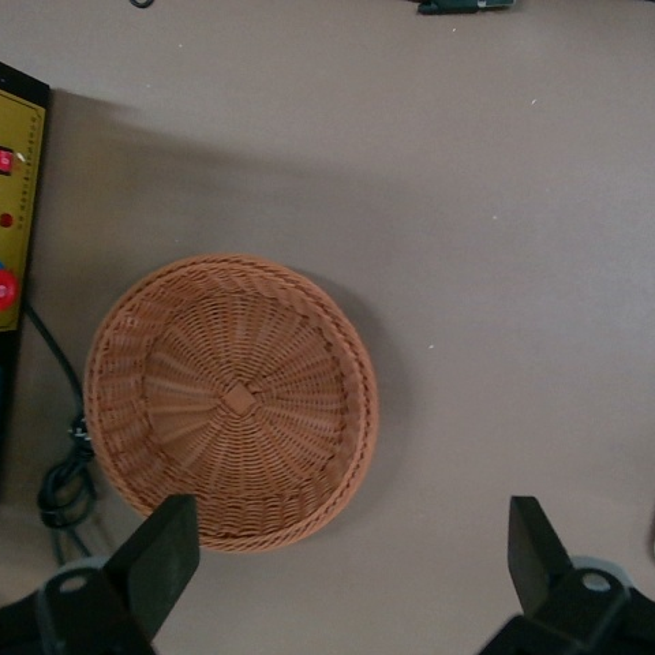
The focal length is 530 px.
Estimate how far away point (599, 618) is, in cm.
9.4
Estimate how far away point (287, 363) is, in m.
0.537
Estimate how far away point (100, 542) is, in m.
0.596
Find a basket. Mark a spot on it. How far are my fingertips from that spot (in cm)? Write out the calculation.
Where the fingertips would meet: at (357, 504), depth ≈ 16.3 cm
Basket: at (231, 395), depth ≈ 54.9 cm
Ahead = object depth - fingertip depth = 54.9 - 16.3 = 38.6 cm
Right of the fingertips ≈ -16.0 cm
Down from the fingertips ≈ 1.0 cm
Total distance = √(ahead² + right² + down²) = √(38.6² + (-16.0)² + 1.0²) = 41.8 cm
